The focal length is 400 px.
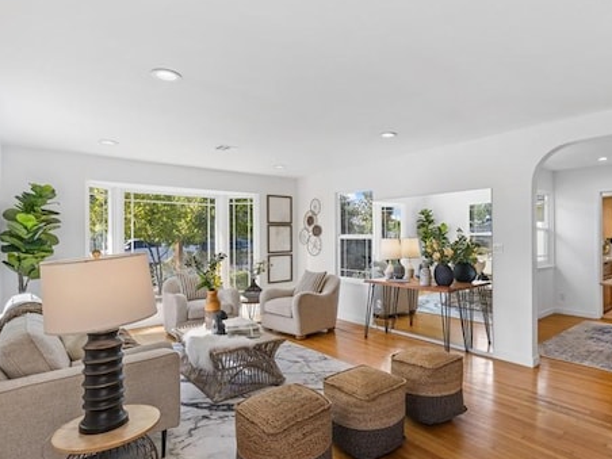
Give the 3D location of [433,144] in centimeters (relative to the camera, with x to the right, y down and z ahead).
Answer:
(152, -100, 458)

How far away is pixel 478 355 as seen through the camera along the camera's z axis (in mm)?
4234

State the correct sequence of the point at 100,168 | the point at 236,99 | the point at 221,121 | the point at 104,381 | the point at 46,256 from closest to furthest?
the point at 104,381 → the point at 236,99 → the point at 221,121 → the point at 46,256 → the point at 100,168

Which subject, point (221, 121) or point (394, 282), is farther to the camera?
point (394, 282)

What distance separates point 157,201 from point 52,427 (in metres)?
4.50

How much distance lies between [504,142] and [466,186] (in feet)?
2.05

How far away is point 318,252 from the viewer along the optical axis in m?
6.72

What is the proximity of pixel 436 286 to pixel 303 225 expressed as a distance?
3085mm

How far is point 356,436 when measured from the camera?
2.35 metres

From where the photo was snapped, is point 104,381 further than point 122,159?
No

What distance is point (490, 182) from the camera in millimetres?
4169

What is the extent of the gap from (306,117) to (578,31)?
2.15 metres

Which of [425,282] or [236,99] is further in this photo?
[425,282]

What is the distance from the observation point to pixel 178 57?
2.47 meters

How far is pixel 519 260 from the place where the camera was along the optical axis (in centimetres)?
392

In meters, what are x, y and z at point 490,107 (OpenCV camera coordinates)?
(1.56, -1.03, 3.23)

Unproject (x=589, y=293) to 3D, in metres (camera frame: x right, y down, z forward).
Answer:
(4.43, 0.99, 5.75)

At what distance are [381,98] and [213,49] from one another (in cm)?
132

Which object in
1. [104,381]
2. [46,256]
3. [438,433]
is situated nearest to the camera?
[104,381]

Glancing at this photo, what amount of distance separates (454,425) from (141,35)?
10.2 feet

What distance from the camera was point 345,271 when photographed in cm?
629

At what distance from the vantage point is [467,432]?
2.59 metres

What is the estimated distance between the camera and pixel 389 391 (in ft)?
7.93
